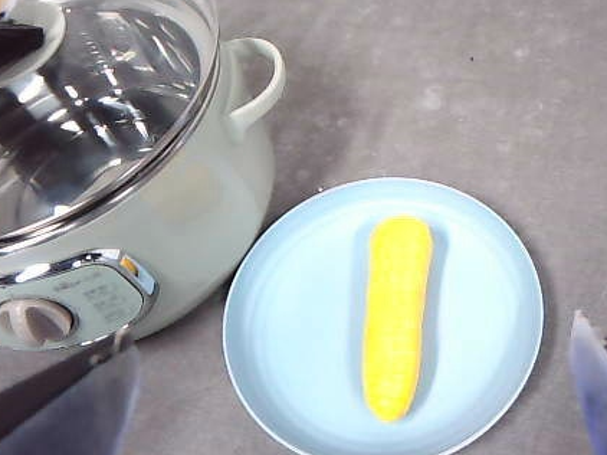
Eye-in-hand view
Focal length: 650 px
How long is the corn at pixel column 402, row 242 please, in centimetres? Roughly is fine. 13 cm
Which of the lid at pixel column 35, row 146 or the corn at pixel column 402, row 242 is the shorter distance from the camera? The corn
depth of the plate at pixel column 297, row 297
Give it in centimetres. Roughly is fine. 44 cm
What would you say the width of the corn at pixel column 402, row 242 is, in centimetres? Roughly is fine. 3 cm
